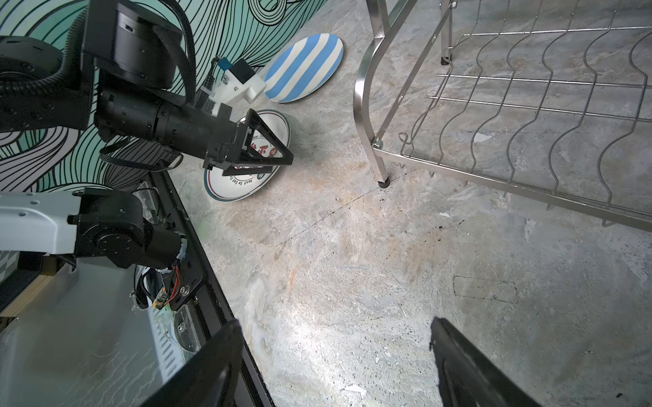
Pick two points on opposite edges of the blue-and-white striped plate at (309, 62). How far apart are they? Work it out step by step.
Actual size ≈ 20.0 cm
Opposite edges: (270, 98), (337, 36)
Apparent size = √((337 − 270)² + (98 − 36)²) = 91 px
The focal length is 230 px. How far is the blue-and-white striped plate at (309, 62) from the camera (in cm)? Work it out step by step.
Distance = focal length × actual size ÷ apparent size = 230 × 20.0 ÷ 91 = 50.5 cm
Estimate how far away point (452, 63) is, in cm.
36.9
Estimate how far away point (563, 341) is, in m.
0.195
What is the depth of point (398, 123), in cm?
36.0
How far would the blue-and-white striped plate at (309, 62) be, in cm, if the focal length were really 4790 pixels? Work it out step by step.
Distance = focal length × actual size ÷ apparent size = 4790 × 20.0 ÷ 91 = 1052.7 cm
